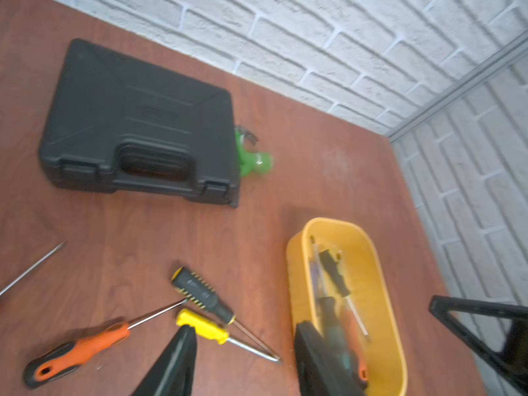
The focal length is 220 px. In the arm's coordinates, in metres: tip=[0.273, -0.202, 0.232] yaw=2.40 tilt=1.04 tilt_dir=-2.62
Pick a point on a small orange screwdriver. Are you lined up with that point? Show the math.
Small orange screwdriver: at (71, 355)
Where the gripper would land if lowered vertically: (164, 332)
Gap right in the picture ≈ -0.085 m
Gap up in the picture ≈ -0.018 m
Picture right, in the arm's axes = (cos(yaw), sin(yaw)) = (cos(2.40), sin(2.40)) = (-0.737, 0.675)
Picture up, in the arm's axes = (-sin(yaw), cos(yaw)) = (-0.675, -0.737)
Move = gap right · picture right + gap up · picture up = -0.085 · (-0.737, 0.675) + (-0.018) · (-0.675, -0.737) = (0.075, -0.044) m
Goal = tip + move = (0.273, -0.202) + (0.075, -0.044) = (0.348, -0.246) m
Length of the move = √(0.075² + (-0.044)²) = 0.087 m
Lined up (within 0.02 m)? 0.087 ≥ 0.02, so no
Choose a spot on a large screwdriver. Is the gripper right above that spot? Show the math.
Large screwdriver: at (187, 282)
Where the gripper would land if lowered vertically: (164, 332)
Gap right in the picture ≈ 0.015 m
Gap up in the picture ≈ 0.050 m
Picture right, in the arm's axes = (cos(yaw), sin(yaw)) = (cos(2.40), sin(2.40)) = (-0.737, 0.675)
Picture up, in the arm's axes = (-sin(yaw), cos(yaw)) = (-0.675, -0.737)
Move = gap right · picture right + gap up · picture up = 0.015 · (-0.737, 0.675) + 0.050 · (-0.675, -0.737) = (-0.045, -0.027) m
Goal = tip + move = (0.273, -0.202) + (-0.045, -0.027) = (0.228, -0.229) m
Length of the move = √((-0.045)² + (-0.027)²) = 0.052 m
Lined up (within 0.02 m)? 0.052 ≥ 0.02, so no
